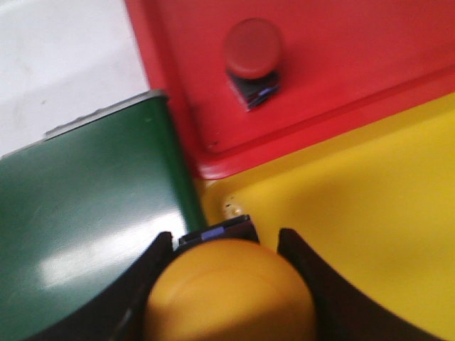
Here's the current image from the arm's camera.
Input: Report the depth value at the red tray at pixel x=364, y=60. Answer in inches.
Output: It's about 11.6 inches away.
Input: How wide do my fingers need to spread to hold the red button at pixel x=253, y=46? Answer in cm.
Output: Somewhere near 3.6 centimetres.
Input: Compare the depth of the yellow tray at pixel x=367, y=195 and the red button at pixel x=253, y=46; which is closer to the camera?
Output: The red button, it seems.
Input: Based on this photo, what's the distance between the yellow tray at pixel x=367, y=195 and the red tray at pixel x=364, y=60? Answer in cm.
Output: Straight line: 11.2 centimetres.
